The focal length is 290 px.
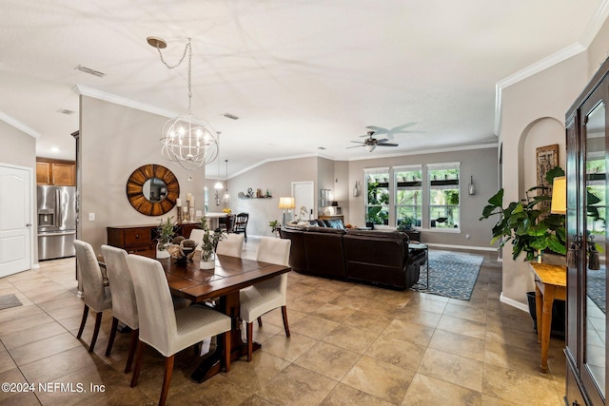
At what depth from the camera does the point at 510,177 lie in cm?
378

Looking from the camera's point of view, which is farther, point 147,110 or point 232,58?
point 147,110

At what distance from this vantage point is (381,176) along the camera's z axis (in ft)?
31.0

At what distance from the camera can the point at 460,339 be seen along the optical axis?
2.85 meters

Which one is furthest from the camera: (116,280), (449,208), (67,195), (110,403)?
(449,208)

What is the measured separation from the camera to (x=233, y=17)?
8.23 ft

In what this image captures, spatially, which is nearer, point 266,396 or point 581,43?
point 266,396

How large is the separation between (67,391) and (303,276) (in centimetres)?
362

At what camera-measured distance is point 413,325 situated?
317 cm

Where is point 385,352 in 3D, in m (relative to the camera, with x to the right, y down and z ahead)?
(0.75, 1.38, 2.63)

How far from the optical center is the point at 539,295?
265 cm

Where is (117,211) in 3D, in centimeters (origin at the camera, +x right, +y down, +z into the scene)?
(-289, 13, 441)

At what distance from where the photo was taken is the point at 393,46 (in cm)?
299

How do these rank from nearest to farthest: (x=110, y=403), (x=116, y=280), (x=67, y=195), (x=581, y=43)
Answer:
(x=110, y=403) → (x=116, y=280) → (x=581, y=43) → (x=67, y=195)

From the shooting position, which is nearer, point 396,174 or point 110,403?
point 110,403

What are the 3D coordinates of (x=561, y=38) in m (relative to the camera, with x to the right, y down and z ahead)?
(2.60, -1.66, 2.88)

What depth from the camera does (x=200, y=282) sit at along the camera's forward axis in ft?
7.23

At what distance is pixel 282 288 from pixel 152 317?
125cm

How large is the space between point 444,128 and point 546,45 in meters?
3.28

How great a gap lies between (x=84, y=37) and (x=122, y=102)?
1.75 meters

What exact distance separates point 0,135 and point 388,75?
668cm

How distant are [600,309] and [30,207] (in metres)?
8.13

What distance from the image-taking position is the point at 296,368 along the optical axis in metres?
2.38
